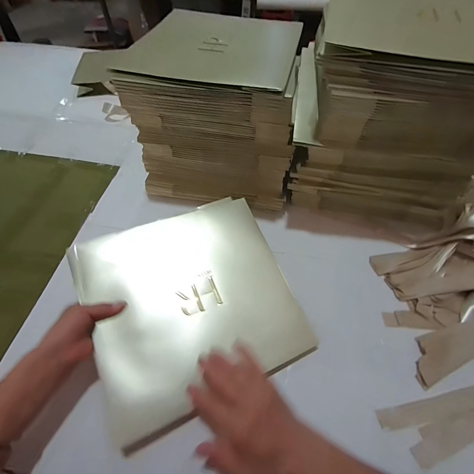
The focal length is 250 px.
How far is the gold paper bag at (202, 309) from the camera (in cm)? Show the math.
Edge pixels: (107, 421), (306, 317)
Real size ≈ 35.9 cm
Size in pixels = √((306 - 107)² + (421 - 317)²) = 225 px
Depth = focal length × real size / size in pixels = 250 × 35.9 / 225 = 39.9 cm
